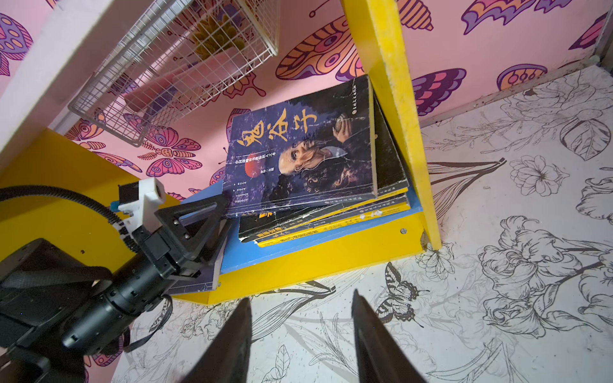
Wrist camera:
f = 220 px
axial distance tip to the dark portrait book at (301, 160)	0.178 meters
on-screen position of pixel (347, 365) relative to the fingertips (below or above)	below
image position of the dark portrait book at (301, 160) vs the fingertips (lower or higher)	higher
